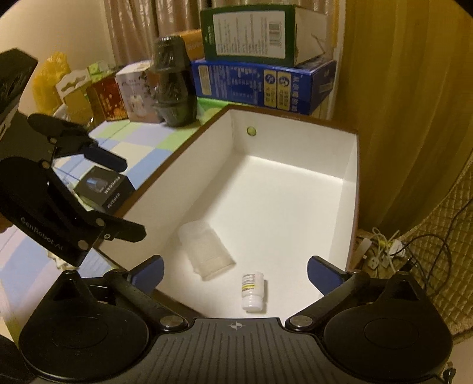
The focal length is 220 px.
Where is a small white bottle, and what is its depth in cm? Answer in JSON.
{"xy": [252, 291], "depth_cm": 25.4}
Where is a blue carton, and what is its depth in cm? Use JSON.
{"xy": [263, 87], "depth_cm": 38.6}
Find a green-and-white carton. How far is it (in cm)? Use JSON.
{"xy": [251, 35], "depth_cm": 32.1}
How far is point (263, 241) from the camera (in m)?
0.329
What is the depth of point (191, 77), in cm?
49.3
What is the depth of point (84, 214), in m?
0.123
